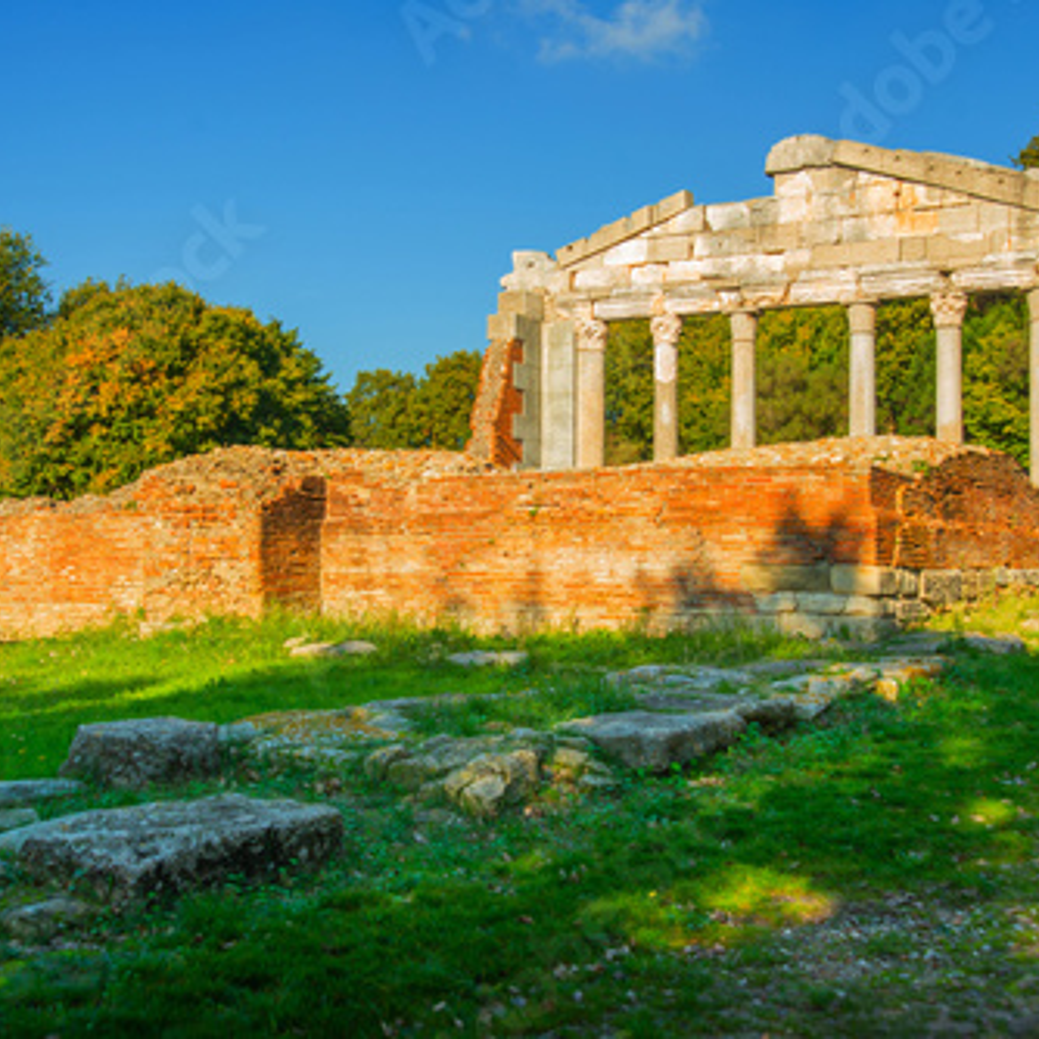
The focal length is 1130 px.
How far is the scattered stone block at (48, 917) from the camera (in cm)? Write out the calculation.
Opposite edges: (4, 931), (95, 908)
Real size ≈ 33.6 cm
Size in the image = √((95 − 4)² + (931 − 908)²) = 94 px
Distance from the camera = focal length × real size / size in the image = 1130 × 33.6 / 94 = 403.9 cm
